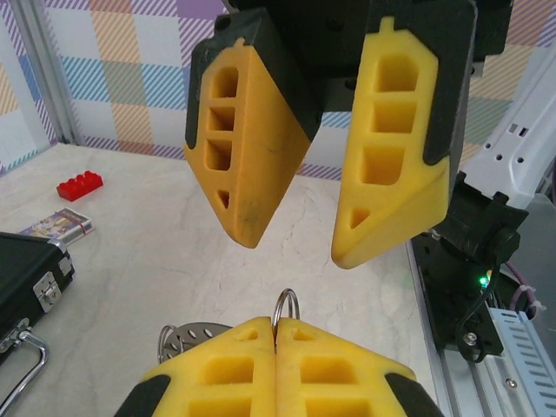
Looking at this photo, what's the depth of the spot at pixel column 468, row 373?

13.8 inches

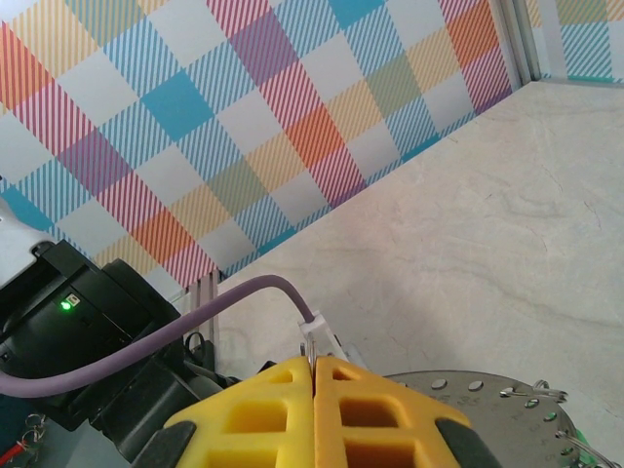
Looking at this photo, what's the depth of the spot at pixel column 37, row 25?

22.0 inches

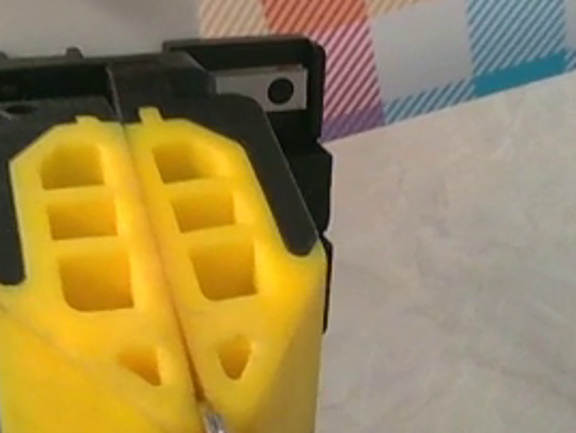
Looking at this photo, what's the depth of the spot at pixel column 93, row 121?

5.5 inches

